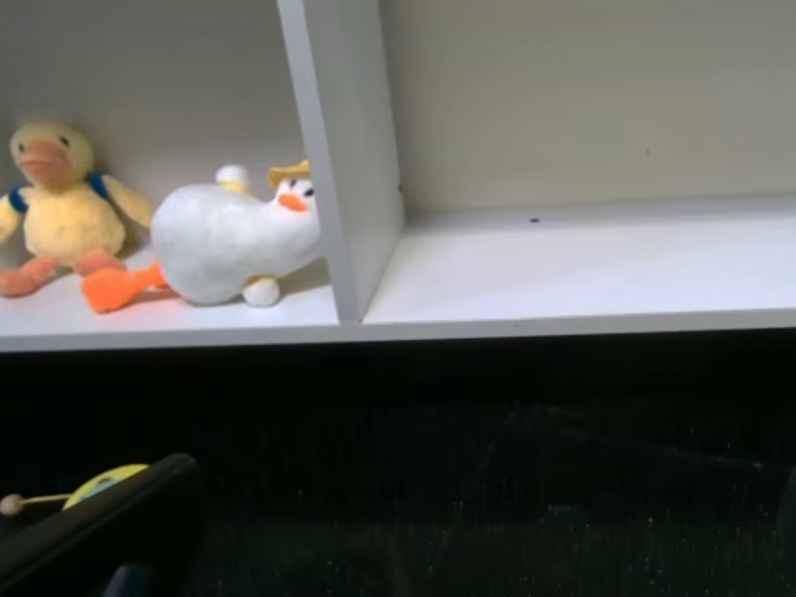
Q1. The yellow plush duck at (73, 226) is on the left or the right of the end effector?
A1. left

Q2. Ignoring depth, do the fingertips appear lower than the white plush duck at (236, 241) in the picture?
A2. yes

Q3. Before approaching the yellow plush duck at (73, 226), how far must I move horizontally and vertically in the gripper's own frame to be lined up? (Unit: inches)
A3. left: 11.9, down: 2.7

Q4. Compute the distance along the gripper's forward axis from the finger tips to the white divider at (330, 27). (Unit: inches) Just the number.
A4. 9.6

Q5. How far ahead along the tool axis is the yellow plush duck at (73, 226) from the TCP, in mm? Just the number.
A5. 309

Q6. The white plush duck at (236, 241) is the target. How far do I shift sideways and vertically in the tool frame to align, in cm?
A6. left: 14.3, down: 4.9

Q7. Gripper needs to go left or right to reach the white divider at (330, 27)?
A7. left

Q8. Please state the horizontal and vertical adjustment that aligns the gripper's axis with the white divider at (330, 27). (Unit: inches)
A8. left: 2.9, up: 2.6

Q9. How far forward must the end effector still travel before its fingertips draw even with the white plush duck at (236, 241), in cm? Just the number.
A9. 23.3

